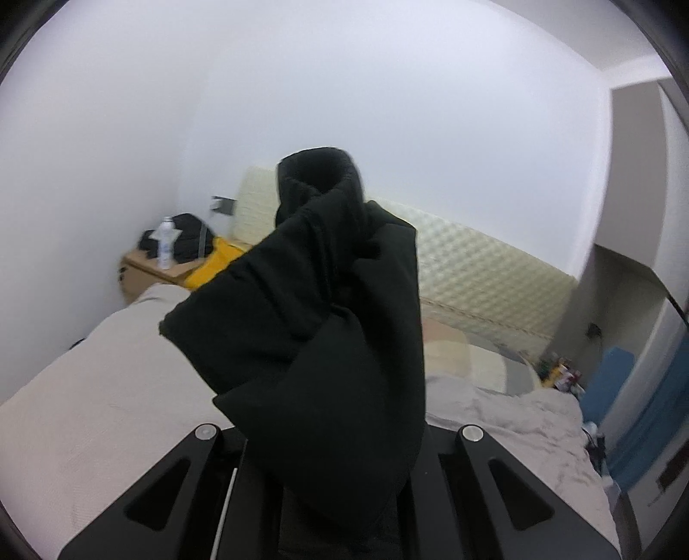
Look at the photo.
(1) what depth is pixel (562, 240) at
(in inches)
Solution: roughly 38.7 in
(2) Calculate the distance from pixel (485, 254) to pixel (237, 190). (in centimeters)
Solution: roughly 117.6 cm
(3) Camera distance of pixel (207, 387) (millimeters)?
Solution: roughly 543 mm
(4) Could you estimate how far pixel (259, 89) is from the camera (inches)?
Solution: roughly 38.9 in
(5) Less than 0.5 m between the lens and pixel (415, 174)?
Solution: no
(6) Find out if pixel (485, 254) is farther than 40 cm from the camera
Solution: yes
